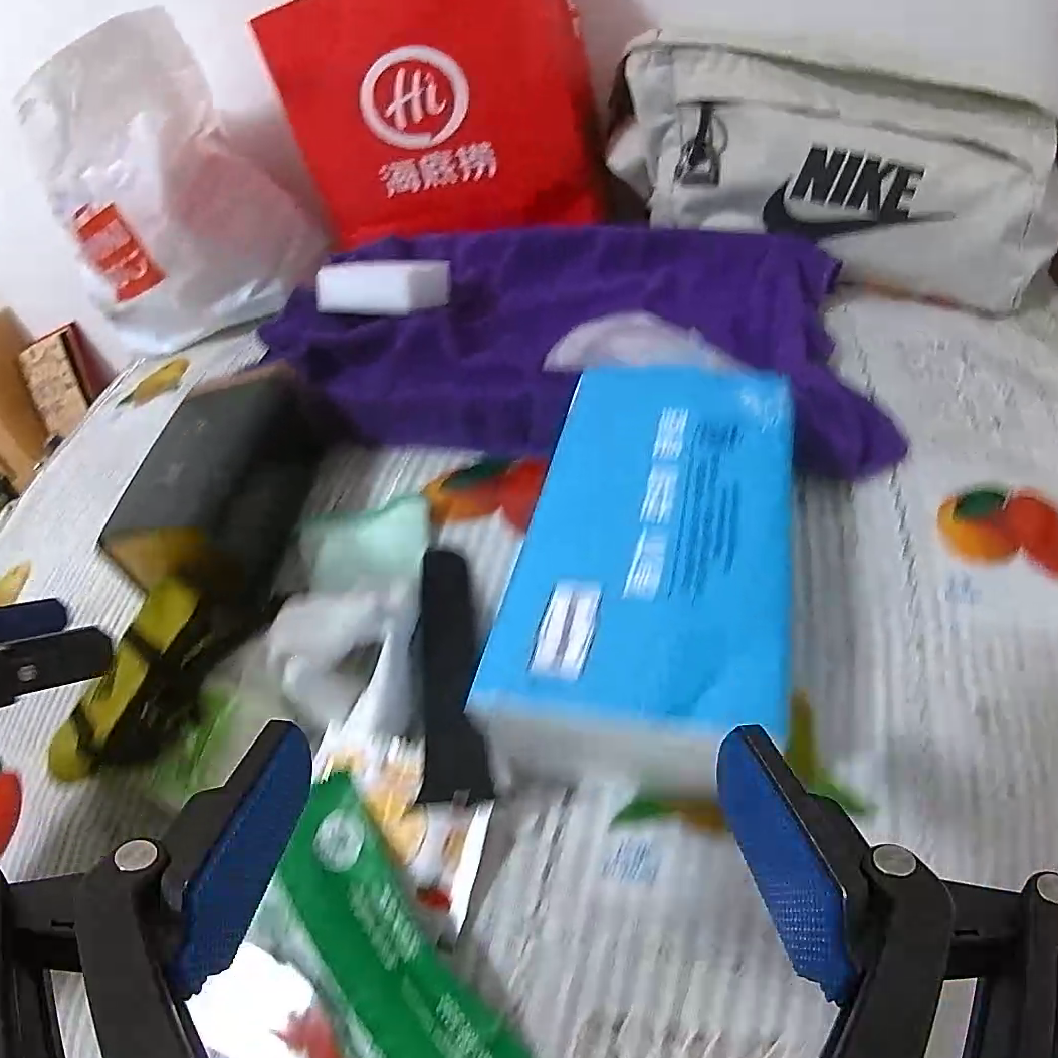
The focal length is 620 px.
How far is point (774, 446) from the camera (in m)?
0.199
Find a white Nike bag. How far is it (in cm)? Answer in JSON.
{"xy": [934, 189], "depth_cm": 28.2}
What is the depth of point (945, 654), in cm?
19.4
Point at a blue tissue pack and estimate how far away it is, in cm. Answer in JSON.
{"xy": [644, 620], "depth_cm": 16.7}
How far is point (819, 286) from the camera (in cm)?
32.7
